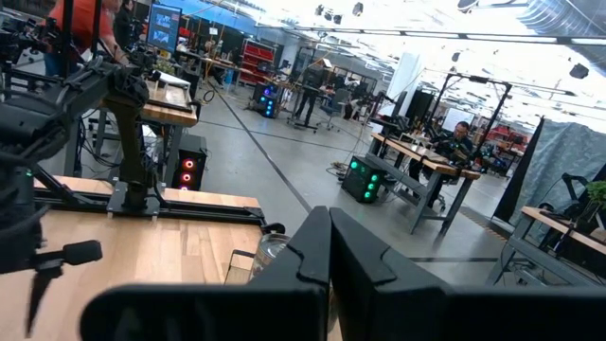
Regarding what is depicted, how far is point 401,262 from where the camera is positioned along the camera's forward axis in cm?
6.8

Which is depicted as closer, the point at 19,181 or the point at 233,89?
the point at 19,181

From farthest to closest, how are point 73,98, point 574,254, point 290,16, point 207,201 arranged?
point 290,16 → point 574,254 → point 207,201 → point 73,98

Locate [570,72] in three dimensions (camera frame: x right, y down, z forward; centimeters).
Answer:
(380.5, -139.1, 433.5)

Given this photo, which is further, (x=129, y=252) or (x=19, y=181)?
(x=129, y=252)

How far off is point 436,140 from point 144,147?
288.4 cm

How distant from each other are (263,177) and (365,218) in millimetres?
1252

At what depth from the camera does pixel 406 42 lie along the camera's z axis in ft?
16.623

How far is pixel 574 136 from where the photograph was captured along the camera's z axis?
125.24 inches

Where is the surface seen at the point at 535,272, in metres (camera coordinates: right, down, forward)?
(2.277, 0.995, 2.982)

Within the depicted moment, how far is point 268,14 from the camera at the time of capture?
5448 millimetres

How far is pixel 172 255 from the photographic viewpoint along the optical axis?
0.724 m

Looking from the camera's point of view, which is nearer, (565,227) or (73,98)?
(73,98)

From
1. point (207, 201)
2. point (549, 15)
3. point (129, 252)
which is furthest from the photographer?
point (549, 15)

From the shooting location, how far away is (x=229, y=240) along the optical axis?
0.850 meters

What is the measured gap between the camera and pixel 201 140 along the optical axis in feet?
8.947

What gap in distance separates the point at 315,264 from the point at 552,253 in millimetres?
3408

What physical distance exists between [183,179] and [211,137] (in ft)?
6.584

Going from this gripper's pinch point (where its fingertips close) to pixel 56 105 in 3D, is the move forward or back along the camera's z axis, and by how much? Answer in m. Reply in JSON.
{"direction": "forward", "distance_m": 0.292}

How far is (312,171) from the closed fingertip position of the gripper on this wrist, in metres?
4.216

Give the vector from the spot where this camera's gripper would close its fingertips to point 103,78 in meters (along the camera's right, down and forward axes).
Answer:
(-0.340, -0.172, 0.398)

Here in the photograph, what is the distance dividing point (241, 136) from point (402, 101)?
2444 mm

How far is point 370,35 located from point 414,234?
12.004 ft

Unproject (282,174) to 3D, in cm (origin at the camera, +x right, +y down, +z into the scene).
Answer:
(-24.8, 5.3, 387.3)

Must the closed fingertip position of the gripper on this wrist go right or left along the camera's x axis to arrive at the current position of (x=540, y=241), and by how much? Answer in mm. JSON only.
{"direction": "right", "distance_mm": 2074}

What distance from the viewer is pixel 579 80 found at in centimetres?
434.3

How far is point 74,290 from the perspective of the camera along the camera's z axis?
1.828 feet
